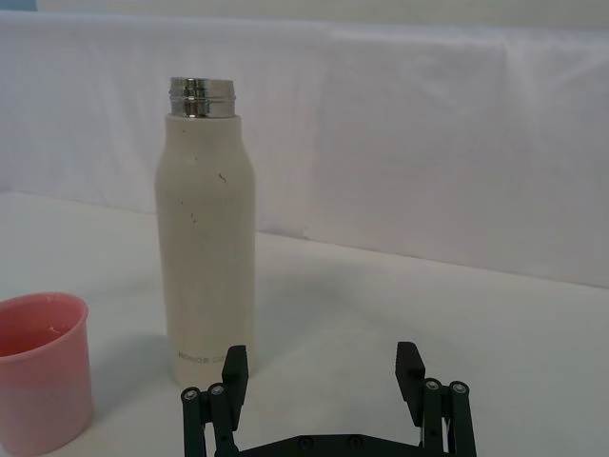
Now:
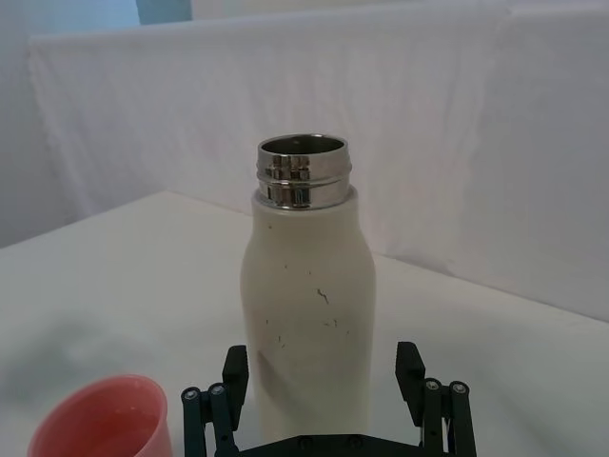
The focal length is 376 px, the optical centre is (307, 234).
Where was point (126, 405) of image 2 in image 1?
[37, 322]
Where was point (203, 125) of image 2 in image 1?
[62, 117]
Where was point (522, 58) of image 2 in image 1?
[341, 65]
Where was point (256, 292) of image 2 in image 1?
[172, 183]
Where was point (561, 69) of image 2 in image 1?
[366, 73]
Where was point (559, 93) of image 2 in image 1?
[367, 90]
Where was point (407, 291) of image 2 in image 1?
[275, 252]
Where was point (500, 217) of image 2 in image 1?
[339, 184]
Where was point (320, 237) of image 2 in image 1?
[218, 138]
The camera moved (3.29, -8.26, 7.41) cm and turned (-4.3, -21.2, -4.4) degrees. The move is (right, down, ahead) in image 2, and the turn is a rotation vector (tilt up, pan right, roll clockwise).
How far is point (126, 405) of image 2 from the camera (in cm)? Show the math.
In image 1: (37, 322)
Lens distortion: small
With the camera's turn undone = (37, 322) rotated by (4.3, 21.2, 4.4) degrees = (208, 268)
Parallax in y = 268 − 405 = -137 px
Pixels from centre = 268 − 234 = 34 px
Depth = (focal length × move down − pixels from centre × move ahead) / parallax = (376 × (-8.26) − 34 × 7.41) / (-137) = (-3105.76 − 251.94) / (-137) = -3357.7 / (-137) = 24.5 cm
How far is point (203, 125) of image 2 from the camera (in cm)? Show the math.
In image 1: (62, 117)
Lens distortion: small
With the camera's turn undone = (62, 117) rotated by (4.3, 21.2, 4.4) degrees = (233, 93)
Parallax in y = 93 − 125 = -32 px
Pixels from centre = 93 − 234 = -141 px
Depth = (focal length × move down − pixels from centre × move ahead) / parallax = (376 × (-8.26) − (-141) × 7.41) / (-32) = (-3105.76 − (-1044.81)) / (-32) = -2060.95 / (-32) = 64.4 cm
